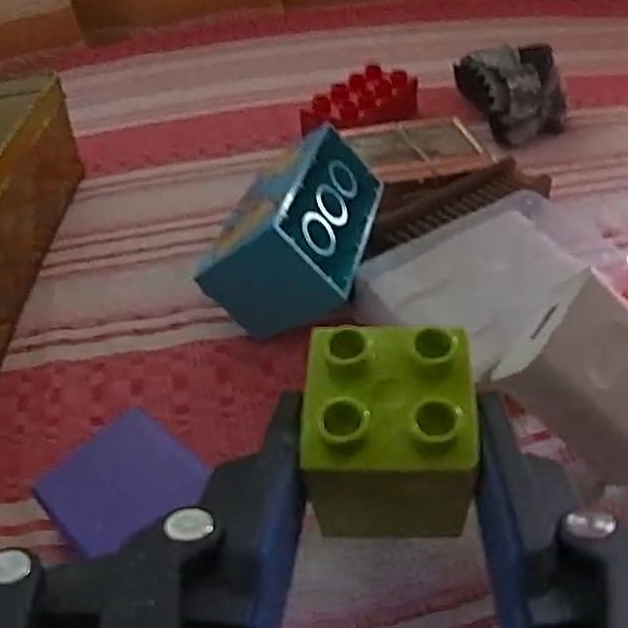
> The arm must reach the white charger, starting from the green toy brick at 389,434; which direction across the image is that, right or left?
right
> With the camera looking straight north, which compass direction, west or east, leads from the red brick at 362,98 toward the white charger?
east
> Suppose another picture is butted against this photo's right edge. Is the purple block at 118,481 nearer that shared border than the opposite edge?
no
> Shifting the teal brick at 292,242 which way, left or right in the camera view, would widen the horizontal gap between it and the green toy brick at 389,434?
left
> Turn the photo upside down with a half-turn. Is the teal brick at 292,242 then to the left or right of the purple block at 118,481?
left
